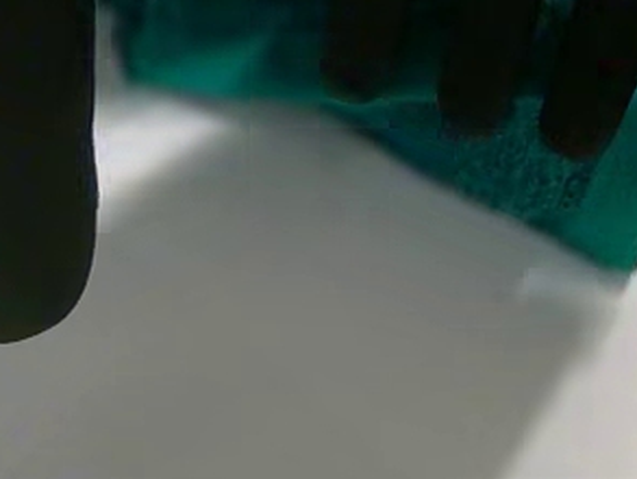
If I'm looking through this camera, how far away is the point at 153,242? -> 158 millimeters
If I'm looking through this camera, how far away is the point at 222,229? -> 168 millimeters
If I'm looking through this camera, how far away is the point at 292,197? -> 182 millimeters
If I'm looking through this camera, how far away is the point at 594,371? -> 186 millimeters
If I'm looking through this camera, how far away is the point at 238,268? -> 163 millimeters
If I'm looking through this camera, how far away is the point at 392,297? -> 175 millimeters
